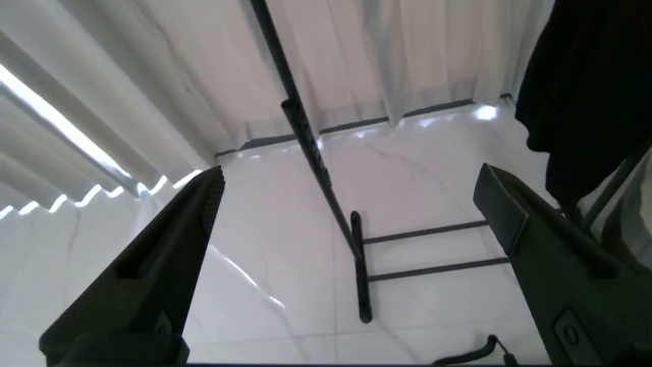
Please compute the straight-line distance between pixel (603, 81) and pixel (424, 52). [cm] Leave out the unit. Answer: 83.5
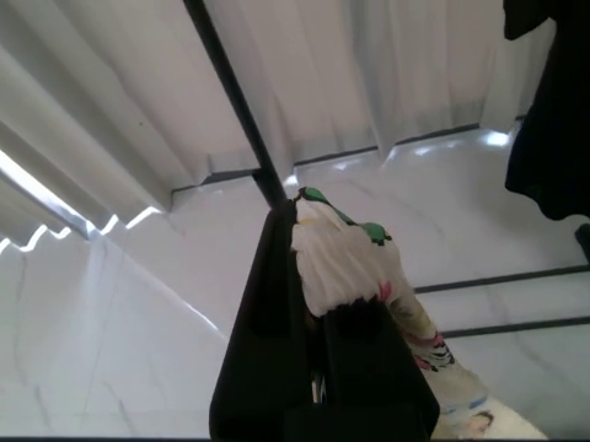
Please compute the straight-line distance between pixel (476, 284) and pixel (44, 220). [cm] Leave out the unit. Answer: 176.7
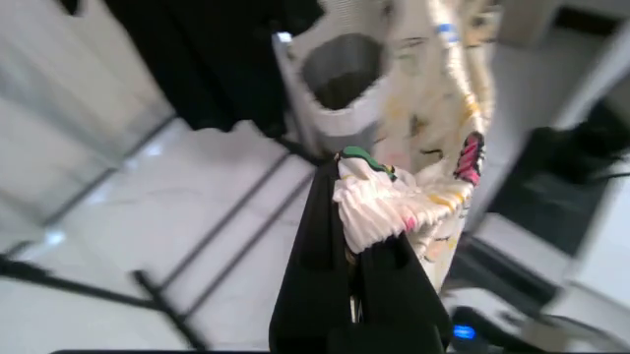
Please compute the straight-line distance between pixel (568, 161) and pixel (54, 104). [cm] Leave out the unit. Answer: 147.5
